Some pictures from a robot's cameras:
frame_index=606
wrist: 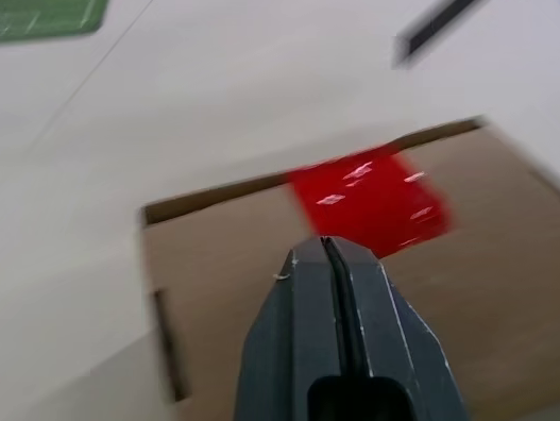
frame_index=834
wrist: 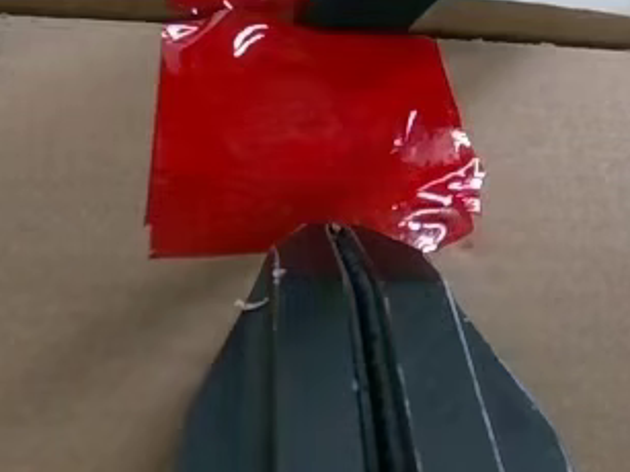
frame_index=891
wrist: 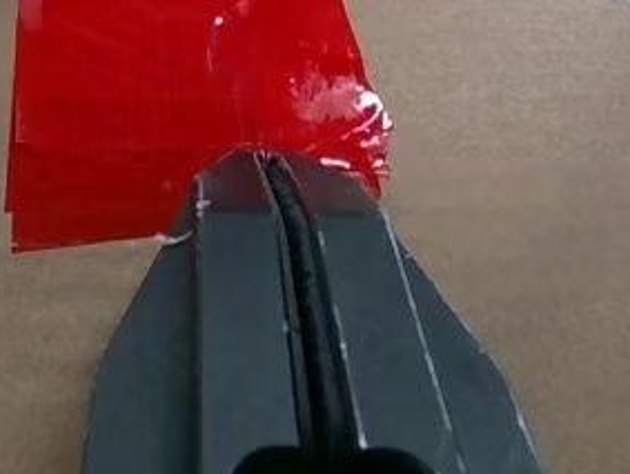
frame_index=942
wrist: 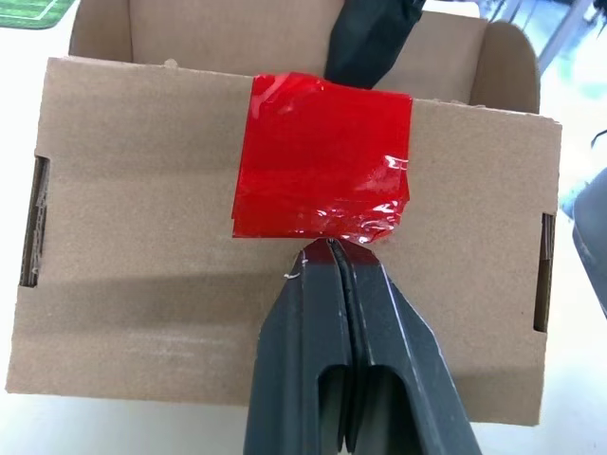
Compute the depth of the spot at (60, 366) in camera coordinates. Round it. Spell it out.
nine centimetres

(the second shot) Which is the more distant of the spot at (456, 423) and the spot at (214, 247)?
the spot at (214, 247)

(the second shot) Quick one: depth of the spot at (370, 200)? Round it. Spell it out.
eleven centimetres

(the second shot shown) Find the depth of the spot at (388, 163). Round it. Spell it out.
twelve centimetres

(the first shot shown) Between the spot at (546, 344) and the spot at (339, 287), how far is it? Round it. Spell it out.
six centimetres

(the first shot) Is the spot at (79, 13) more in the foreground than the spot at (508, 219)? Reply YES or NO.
NO

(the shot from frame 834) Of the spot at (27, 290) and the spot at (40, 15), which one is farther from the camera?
the spot at (40, 15)

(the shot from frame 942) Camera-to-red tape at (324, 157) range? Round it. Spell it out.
ten centimetres

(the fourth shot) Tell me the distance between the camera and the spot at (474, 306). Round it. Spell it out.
ten centimetres

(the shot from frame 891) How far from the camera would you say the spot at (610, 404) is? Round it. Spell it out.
ten centimetres

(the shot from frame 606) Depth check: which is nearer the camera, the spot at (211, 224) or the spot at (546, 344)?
the spot at (546, 344)

